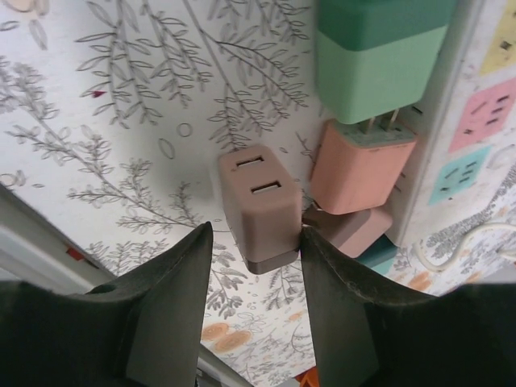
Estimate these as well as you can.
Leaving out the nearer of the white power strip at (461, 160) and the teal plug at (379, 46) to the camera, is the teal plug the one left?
no
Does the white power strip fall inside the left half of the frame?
no
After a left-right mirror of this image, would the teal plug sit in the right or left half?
left
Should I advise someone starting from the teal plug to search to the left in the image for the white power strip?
no
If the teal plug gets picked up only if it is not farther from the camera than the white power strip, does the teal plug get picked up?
yes
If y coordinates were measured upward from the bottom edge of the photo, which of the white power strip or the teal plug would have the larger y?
the teal plug
